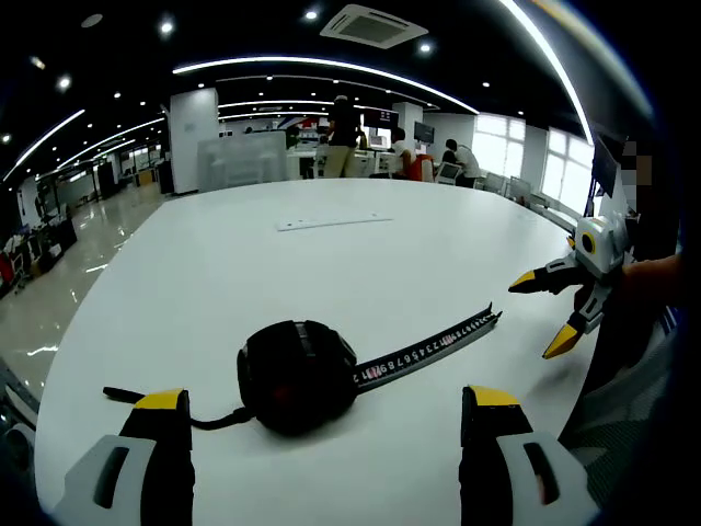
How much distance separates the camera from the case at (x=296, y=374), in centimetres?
It's 13.3 cm away.

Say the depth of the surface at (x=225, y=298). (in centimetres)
29.5 cm.

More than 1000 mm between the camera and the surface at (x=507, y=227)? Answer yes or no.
No

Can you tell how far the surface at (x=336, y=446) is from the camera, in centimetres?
15.1 cm.

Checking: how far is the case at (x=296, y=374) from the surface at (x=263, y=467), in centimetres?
My estimate is 9.5 cm.

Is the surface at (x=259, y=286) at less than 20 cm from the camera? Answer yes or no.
No

